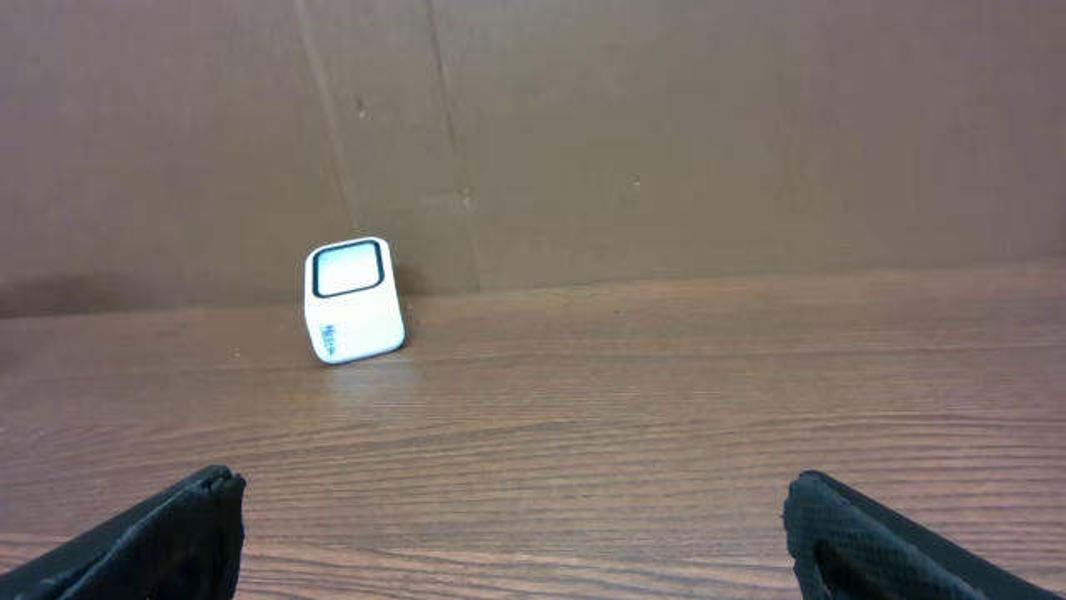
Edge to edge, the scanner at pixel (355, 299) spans 90 millimetres.
